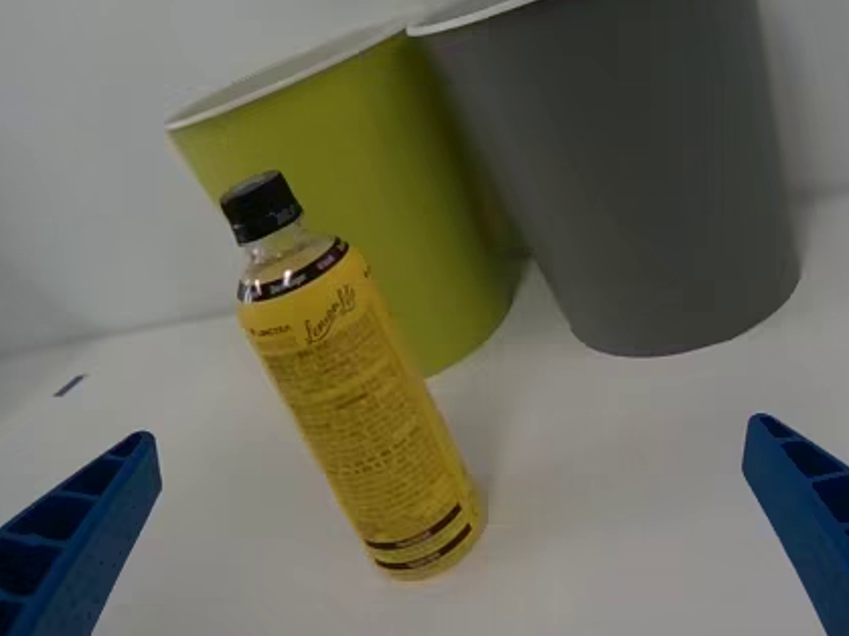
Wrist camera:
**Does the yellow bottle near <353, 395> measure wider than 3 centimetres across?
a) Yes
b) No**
a

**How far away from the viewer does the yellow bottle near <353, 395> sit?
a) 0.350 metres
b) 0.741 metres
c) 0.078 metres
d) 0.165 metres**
a

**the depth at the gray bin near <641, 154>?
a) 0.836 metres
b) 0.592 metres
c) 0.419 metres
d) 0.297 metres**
c

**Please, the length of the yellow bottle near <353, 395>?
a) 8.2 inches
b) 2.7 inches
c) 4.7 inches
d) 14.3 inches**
a

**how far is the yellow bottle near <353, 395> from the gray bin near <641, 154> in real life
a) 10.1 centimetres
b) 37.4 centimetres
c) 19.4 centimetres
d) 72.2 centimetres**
c

